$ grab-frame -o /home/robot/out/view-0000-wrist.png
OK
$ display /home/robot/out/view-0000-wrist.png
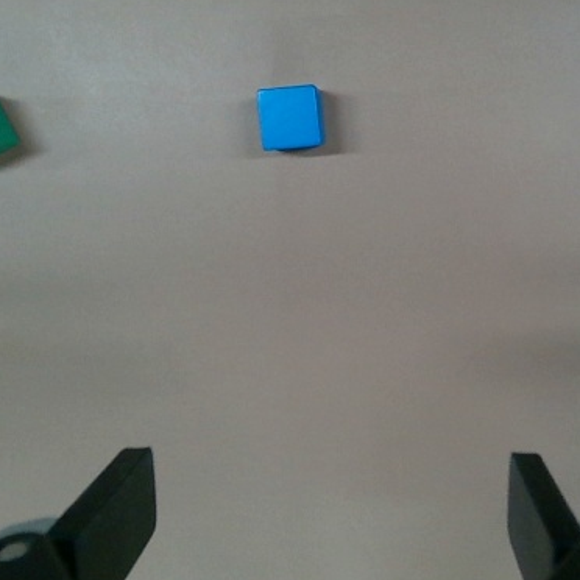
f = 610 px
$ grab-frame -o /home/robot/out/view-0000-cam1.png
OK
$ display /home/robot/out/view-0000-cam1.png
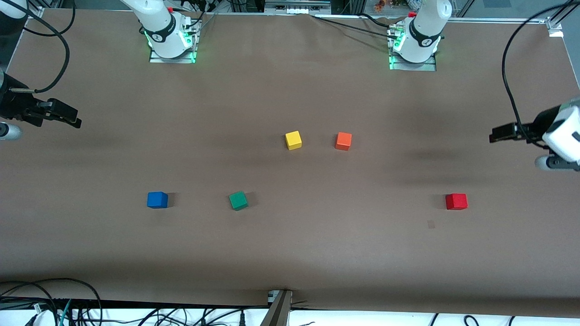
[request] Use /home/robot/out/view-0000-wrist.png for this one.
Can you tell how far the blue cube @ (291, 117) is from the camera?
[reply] 49.0 cm
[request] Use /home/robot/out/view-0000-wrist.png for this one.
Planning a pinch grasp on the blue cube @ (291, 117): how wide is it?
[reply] 5.4 cm
